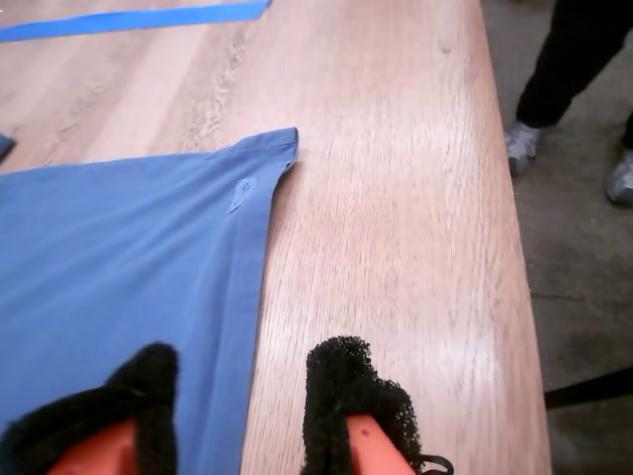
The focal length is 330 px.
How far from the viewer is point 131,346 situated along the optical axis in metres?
0.21

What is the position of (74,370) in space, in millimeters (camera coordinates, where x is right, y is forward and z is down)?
(-129, 203, 81)

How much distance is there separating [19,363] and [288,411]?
0.17 m

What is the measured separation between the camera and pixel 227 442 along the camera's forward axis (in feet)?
0.57

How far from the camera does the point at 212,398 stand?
18.5cm

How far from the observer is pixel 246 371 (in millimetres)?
190

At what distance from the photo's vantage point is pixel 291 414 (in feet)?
0.59

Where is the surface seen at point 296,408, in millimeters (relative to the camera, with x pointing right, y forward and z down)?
(4, 180, 92)

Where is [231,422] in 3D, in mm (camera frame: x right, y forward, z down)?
(-30, 178, 98)

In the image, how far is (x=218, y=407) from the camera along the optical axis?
0.18 m

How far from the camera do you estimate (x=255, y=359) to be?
0.20 meters

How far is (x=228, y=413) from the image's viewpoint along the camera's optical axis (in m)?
0.18

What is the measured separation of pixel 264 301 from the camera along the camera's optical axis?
0.22 metres
